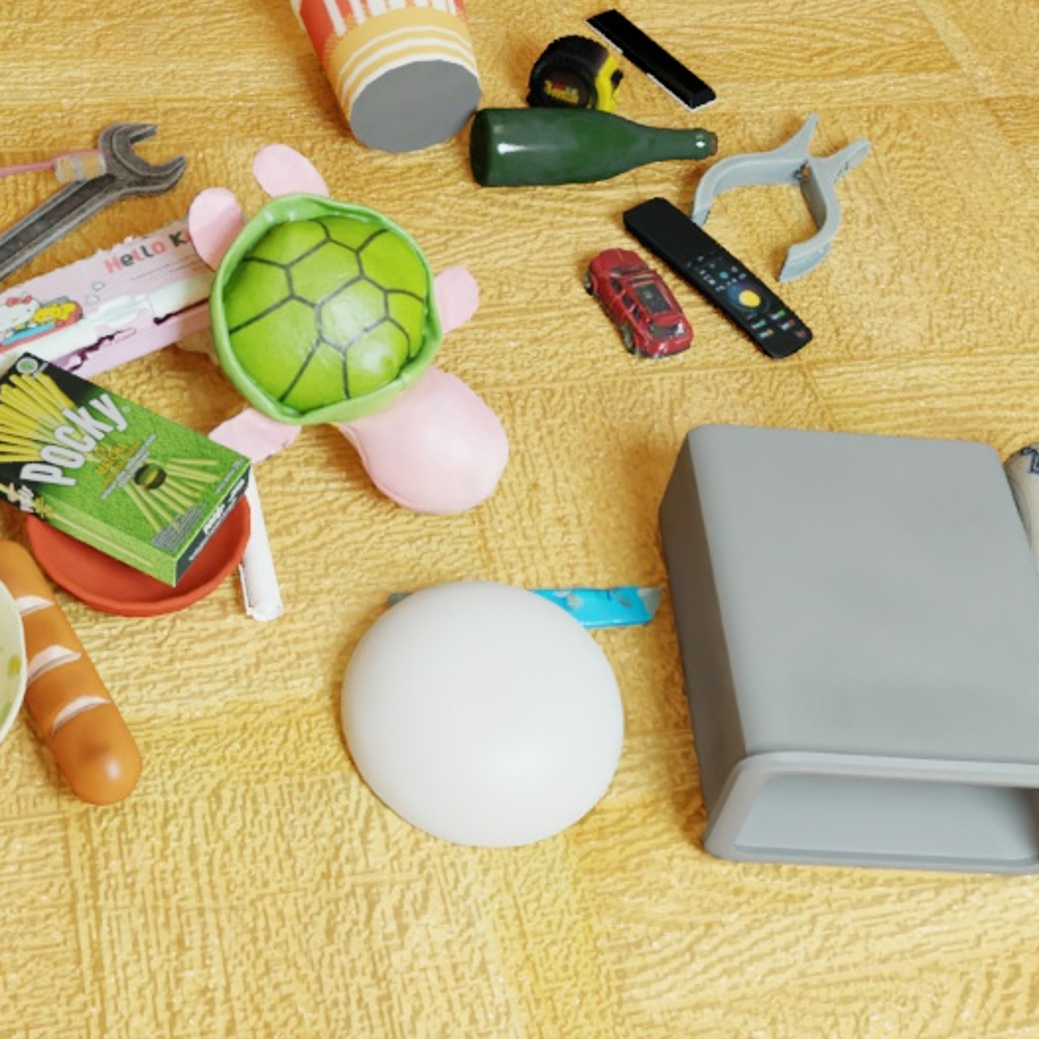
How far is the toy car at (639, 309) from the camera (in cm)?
117.1
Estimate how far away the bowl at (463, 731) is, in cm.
93.6
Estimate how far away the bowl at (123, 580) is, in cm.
99.7
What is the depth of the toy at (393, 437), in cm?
103.7
